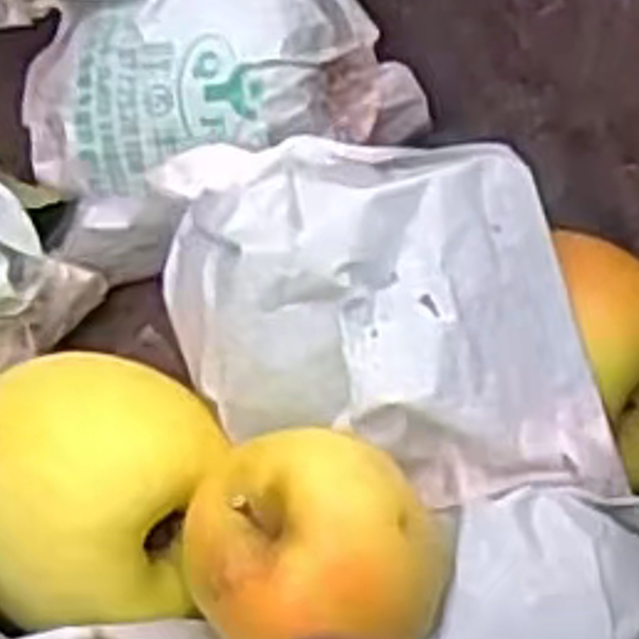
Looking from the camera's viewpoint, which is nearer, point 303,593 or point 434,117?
point 303,593

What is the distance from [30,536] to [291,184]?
0.394 ft

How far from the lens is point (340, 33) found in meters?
0.462

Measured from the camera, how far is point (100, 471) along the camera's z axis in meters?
0.377

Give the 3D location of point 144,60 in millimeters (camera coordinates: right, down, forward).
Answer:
(-53, -78, 448)

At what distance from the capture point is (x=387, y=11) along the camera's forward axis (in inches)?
19.80

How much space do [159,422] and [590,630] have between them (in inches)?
4.94

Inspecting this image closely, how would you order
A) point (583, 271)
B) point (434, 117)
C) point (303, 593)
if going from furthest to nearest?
point (434, 117)
point (583, 271)
point (303, 593)

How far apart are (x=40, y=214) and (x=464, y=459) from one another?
16.3 cm

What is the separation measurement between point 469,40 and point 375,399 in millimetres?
159

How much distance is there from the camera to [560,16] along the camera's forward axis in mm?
467

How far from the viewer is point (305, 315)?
395 millimetres

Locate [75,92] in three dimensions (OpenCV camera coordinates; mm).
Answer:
(-77, -71, 464)

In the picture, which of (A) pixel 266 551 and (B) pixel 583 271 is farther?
(B) pixel 583 271

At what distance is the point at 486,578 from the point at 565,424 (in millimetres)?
54

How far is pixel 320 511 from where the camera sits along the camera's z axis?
1.151 ft

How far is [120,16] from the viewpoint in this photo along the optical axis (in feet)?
1.496

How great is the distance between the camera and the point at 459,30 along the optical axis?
497 mm

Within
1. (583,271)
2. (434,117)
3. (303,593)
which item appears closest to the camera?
(303,593)

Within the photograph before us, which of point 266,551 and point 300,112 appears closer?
point 266,551

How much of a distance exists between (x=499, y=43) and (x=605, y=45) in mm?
45

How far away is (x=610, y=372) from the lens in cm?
43.0

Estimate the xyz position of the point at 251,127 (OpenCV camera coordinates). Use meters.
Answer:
(-0.021, -0.058, 0.447)
